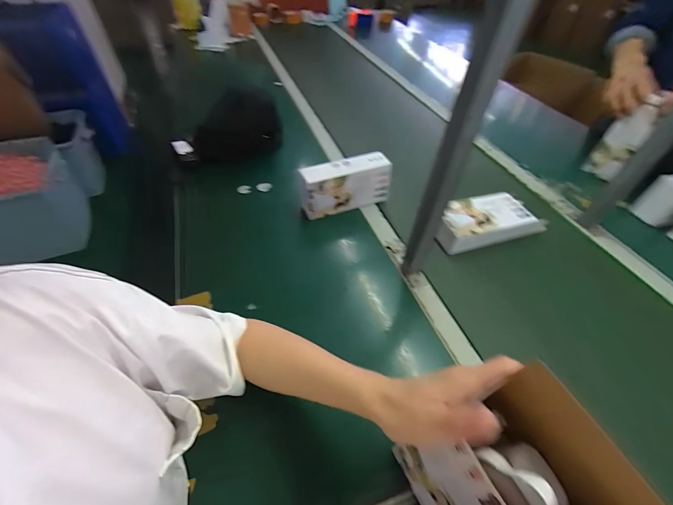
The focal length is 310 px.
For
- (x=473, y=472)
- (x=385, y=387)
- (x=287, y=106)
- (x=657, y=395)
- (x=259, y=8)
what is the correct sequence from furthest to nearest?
(x=259, y=8) → (x=287, y=106) → (x=657, y=395) → (x=385, y=387) → (x=473, y=472)

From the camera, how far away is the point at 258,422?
16.78 inches

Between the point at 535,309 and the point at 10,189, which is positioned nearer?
the point at 535,309

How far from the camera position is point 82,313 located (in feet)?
0.735

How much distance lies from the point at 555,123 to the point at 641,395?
2.888 ft

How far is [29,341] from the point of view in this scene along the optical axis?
192 mm

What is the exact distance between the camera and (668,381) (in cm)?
47.9

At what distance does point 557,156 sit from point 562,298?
668 mm

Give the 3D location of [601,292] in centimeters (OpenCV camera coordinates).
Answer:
(46.6, 7.1, 54.0)

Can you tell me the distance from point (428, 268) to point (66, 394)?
536 mm

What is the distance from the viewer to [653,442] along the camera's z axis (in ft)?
1.503

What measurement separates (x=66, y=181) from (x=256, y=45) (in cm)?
111.4

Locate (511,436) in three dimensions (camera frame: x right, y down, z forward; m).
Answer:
(0.143, 0.150, 0.251)

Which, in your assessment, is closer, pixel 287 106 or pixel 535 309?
pixel 535 309

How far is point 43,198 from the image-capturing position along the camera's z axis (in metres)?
1.406

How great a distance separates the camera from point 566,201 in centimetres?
76.5

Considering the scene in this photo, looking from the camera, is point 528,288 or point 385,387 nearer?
point 385,387

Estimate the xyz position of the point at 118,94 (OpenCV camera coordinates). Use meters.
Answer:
(-1.341, -0.970, 1.891)

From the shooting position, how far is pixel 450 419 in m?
0.224

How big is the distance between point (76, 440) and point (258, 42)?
1.641m

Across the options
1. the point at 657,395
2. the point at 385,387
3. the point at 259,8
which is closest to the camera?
the point at 385,387

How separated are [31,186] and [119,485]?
1723mm

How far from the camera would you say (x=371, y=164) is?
2.198 ft
